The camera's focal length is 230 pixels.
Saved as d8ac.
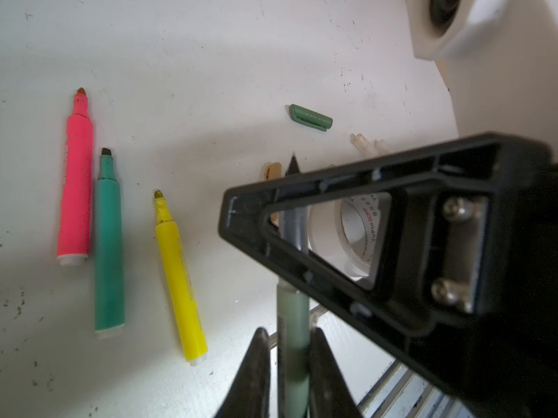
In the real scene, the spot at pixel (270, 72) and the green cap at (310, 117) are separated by 71 mm, point to point.
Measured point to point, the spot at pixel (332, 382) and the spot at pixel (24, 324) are 183 mm apart.
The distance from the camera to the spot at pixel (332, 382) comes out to 65 mm.
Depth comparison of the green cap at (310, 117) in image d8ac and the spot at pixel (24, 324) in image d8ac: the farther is the green cap at (310, 117) in image d8ac.
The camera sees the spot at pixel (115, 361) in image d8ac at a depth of 156 mm.
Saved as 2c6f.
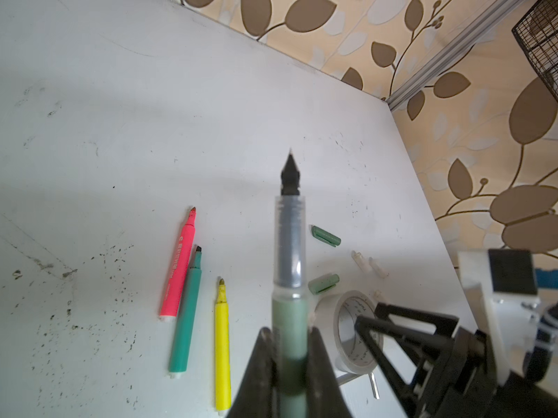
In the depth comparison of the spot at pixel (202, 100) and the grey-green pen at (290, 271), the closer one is the grey-green pen at (290, 271).
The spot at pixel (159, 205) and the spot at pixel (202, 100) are 184 mm apart.
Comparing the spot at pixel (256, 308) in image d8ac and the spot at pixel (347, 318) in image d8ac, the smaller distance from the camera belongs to the spot at pixel (347, 318) in image d8ac.
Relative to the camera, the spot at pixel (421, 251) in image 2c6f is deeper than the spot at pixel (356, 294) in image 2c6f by 211 mm.
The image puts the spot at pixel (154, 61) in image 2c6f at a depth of 360 mm.
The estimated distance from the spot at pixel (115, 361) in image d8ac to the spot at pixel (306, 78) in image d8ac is 328 mm.
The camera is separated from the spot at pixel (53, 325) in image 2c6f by 207 mm.
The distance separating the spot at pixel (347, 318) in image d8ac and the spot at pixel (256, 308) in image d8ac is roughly 152 mm.
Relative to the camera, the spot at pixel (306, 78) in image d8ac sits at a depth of 308 mm.
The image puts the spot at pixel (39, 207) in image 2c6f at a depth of 231 mm.
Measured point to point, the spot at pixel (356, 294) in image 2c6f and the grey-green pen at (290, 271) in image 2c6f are 296 mm apart.
